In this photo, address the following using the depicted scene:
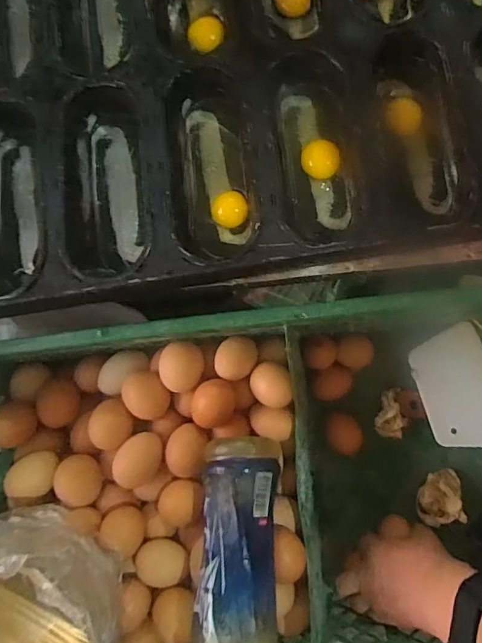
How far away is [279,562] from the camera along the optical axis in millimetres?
446

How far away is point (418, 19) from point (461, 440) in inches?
17.55

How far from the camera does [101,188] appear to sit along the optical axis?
0.478 m

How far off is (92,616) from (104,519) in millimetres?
121

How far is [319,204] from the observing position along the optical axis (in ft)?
1.377

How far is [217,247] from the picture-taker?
17.26 inches

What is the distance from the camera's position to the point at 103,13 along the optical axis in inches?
19.51

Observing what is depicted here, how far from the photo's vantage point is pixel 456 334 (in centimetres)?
54.5

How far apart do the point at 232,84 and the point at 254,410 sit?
0.322 metres

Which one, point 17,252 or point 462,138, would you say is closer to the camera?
point 462,138

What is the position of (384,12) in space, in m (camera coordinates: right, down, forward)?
(0.147, -0.314, 0.422)

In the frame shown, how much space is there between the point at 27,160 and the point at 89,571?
37.8 cm

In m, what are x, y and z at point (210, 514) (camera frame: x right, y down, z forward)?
(-0.019, 0.162, 0.425)

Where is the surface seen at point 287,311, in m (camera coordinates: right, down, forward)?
(0.048, -0.011, 0.432)

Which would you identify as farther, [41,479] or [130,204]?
[41,479]

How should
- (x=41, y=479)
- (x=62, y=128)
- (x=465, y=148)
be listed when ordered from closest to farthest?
(x=465, y=148), (x=62, y=128), (x=41, y=479)

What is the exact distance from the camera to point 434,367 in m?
0.540

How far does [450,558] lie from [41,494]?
394mm

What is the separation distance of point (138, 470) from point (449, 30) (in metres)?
0.515

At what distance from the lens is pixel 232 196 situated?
43.6cm

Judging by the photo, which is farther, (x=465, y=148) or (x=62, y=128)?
(x=62, y=128)

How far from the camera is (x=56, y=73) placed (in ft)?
1.459

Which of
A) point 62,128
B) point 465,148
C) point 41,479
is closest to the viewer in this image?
point 465,148
